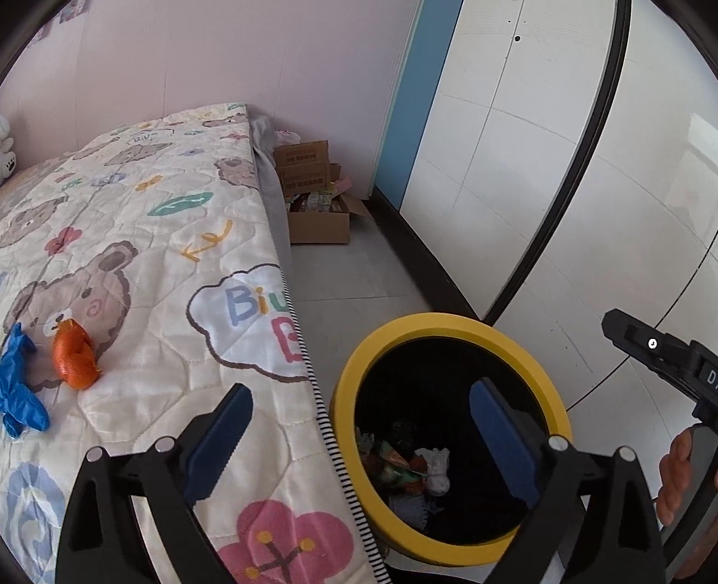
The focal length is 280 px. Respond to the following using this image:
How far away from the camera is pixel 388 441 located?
1.352ft

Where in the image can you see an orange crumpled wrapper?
(77, 355)

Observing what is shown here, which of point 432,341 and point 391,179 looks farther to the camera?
point 391,179

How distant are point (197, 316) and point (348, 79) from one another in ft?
4.847

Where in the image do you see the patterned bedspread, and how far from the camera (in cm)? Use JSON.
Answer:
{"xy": [153, 251], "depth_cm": 26.9}

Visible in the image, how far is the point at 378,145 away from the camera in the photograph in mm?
1488

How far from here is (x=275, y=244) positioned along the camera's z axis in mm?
380

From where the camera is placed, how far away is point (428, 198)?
1134 mm

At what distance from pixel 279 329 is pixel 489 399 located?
182 millimetres

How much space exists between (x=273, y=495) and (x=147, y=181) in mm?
591

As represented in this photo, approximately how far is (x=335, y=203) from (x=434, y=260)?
70.6cm

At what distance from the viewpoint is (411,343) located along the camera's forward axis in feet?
1.016

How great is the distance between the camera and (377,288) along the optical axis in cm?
122.8

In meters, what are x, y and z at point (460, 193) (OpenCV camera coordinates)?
(0.365, -0.361, 0.944)

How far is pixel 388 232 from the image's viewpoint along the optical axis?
1510 mm

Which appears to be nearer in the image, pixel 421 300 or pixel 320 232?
pixel 421 300

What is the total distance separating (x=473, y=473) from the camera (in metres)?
0.327

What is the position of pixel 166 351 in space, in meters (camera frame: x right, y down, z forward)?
(-0.156, 0.046, 0.187)

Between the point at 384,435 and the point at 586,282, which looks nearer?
the point at 384,435

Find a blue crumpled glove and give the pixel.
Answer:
(15, 385)
